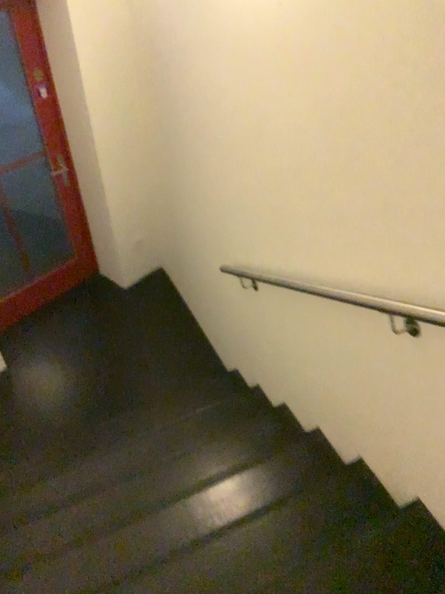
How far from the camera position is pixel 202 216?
2882 mm

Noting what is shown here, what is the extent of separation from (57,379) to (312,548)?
7.31 ft

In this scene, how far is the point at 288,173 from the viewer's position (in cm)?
182

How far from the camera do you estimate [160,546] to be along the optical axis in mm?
1901

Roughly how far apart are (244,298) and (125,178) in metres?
1.36

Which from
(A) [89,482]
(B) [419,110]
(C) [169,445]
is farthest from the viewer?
(C) [169,445]

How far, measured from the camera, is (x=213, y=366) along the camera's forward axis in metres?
3.39

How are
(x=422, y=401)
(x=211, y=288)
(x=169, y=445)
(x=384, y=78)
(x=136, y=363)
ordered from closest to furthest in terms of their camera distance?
(x=384, y=78), (x=422, y=401), (x=169, y=445), (x=211, y=288), (x=136, y=363)

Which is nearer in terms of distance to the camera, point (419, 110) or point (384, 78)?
point (419, 110)

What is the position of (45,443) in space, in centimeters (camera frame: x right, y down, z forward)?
(-102, 84, 290)

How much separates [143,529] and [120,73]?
2483mm

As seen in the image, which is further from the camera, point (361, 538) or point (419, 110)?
point (361, 538)

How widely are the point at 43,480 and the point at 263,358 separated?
1275 millimetres

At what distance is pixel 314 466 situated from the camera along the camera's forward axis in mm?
2141

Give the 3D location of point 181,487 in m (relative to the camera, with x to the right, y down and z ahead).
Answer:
(-0.18, 0.83, 2.19)

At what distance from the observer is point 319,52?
145 centimetres

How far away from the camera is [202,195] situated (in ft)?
9.07

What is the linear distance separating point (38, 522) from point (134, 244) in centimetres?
208

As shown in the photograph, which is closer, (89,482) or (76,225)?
(89,482)

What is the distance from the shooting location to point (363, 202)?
1.48 metres

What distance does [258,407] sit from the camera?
109 inches

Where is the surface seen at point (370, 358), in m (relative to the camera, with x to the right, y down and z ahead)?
(0.51, 0.21, 1.72)

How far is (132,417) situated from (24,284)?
1.46 metres
